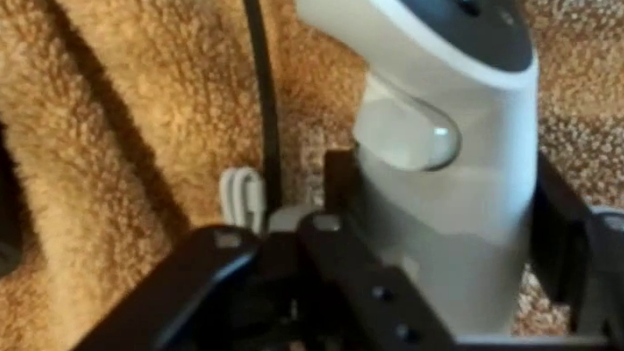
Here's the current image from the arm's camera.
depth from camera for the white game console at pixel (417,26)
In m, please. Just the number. 0.12
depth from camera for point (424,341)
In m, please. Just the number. 0.09
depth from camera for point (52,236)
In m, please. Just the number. 0.16
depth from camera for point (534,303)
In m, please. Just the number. 0.19
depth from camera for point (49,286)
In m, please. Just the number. 0.18
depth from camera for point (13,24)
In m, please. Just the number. 0.14
